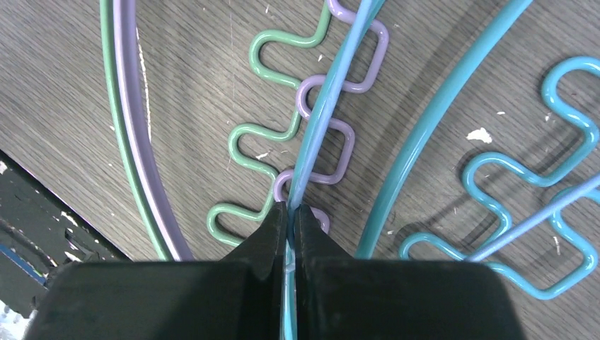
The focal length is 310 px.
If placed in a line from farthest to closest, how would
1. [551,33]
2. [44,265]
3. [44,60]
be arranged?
[44,265] → [44,60] → [551,33]

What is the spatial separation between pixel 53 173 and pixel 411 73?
224 mm

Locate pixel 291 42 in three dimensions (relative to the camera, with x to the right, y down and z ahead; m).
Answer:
(-0.002, -0.062, 0.146)

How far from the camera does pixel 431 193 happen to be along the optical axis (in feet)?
0.493

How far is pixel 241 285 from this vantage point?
36 mm

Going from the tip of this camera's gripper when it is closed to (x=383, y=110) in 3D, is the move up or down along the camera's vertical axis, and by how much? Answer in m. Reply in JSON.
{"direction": "up", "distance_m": 0.048}

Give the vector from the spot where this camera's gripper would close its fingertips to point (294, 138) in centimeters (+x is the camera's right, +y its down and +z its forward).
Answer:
(0.2, -3.6, 0.8)

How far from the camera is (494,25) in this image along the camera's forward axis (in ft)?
0.393

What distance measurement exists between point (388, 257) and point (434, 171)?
0.168 feet

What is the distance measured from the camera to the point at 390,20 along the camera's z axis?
137mm

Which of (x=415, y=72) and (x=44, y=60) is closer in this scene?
(x=415, y=72)

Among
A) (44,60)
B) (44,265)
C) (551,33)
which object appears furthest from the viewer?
(44,265)

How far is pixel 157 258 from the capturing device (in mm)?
194

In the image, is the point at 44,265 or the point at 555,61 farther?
the point at 44,265

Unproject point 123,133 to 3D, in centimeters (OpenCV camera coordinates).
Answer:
(-8.8, -2.0, 15.5)

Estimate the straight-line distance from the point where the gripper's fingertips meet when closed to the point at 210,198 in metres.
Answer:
0.054

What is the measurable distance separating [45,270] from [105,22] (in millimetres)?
180

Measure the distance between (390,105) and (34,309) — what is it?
0.283m

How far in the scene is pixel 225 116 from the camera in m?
0.163

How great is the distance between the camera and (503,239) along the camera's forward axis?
5.63 inches

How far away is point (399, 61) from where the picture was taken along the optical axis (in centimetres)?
14.0

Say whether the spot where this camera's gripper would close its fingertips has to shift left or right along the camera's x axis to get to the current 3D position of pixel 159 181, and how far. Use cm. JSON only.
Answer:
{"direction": "left", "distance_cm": 6.8}

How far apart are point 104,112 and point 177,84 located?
0.052 metres

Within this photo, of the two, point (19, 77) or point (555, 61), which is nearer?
point (555, 61)

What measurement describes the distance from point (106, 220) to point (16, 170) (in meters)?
0.073

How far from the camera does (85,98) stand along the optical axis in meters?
0.180

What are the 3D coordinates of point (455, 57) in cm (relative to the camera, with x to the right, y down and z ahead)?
(7.1, -5.1, 13.5)
